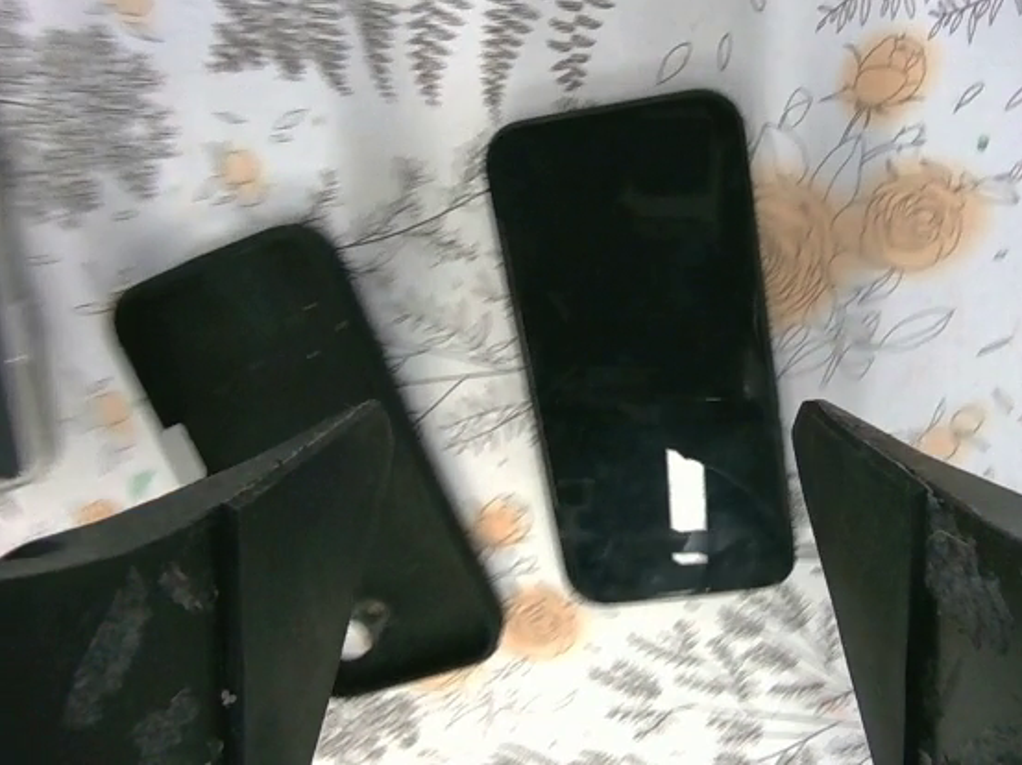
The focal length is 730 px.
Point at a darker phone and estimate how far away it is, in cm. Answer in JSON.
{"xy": [621, 202], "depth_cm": 19.6}
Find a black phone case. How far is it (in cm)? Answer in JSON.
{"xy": [248, 340], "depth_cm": 22.2}
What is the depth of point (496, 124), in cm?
20.1
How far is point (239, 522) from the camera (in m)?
0.09
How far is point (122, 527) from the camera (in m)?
0.08
